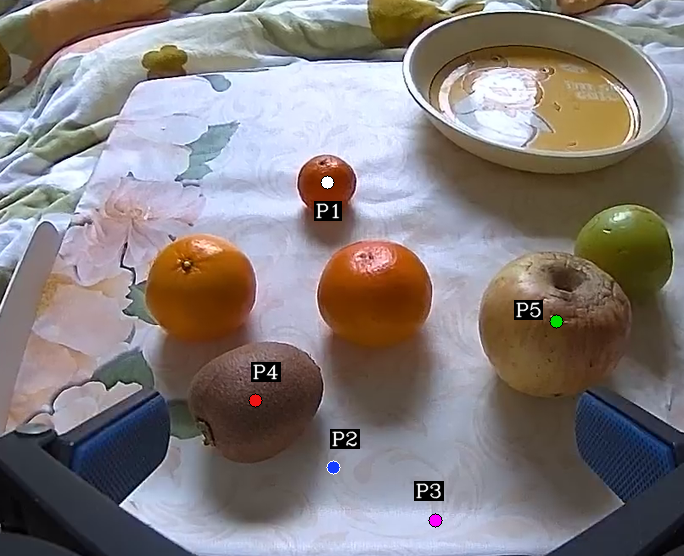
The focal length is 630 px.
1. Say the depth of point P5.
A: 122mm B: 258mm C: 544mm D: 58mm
B
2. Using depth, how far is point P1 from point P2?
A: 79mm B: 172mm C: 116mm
B
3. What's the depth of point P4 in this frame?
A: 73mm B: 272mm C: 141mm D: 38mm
B
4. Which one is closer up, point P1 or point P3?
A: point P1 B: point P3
B
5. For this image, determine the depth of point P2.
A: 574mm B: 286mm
B
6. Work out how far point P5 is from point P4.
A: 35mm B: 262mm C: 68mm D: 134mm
D
